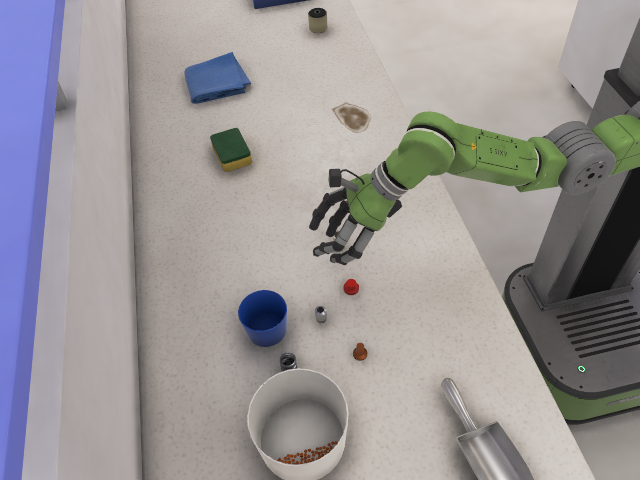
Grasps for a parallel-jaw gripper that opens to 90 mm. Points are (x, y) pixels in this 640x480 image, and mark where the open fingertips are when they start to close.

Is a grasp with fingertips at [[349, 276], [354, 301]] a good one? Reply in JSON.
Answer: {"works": true}

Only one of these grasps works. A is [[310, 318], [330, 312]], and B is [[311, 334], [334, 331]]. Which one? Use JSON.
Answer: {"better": "A", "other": "misses"}

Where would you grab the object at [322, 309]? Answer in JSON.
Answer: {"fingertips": [[309, 318], [332, 316]]}

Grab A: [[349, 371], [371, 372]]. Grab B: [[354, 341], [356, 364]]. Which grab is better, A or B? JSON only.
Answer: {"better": "B", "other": "misses"}

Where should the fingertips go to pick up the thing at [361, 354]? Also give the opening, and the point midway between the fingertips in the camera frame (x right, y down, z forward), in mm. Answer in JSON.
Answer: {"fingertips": [[348, 353], [371, 353]], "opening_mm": 36, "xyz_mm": [65, 185, 965]}

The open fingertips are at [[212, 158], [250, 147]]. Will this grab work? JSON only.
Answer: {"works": true}

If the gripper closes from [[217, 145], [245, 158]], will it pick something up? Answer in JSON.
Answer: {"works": false, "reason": "too_narrow"}

